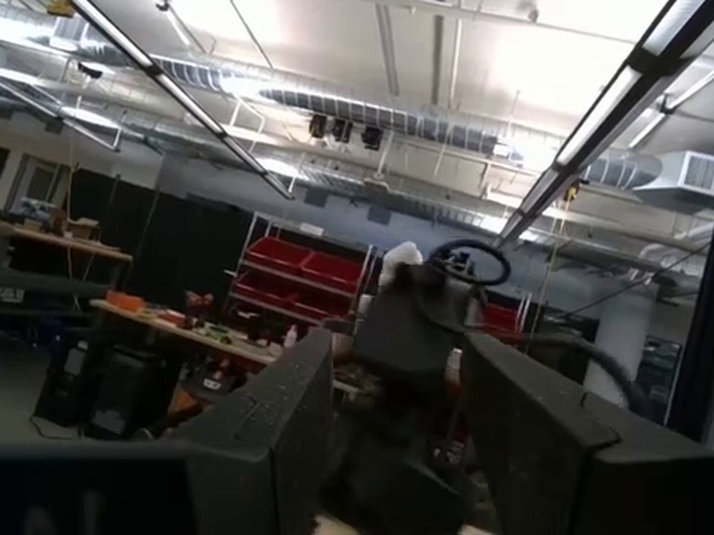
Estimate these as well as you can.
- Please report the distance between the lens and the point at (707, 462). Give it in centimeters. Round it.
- Approximately 4 centimeters
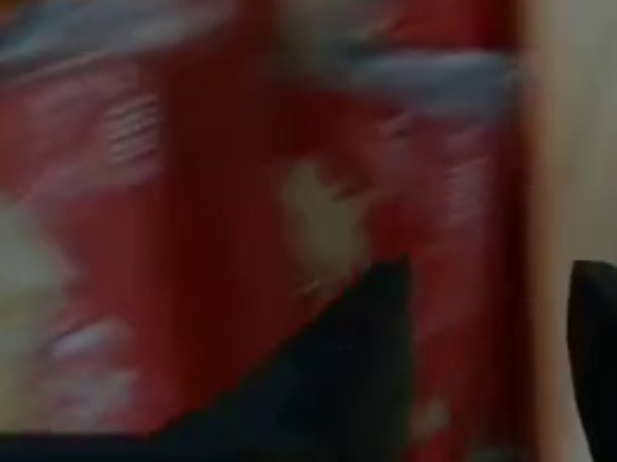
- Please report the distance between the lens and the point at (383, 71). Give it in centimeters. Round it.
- Approximately 19 centimeters
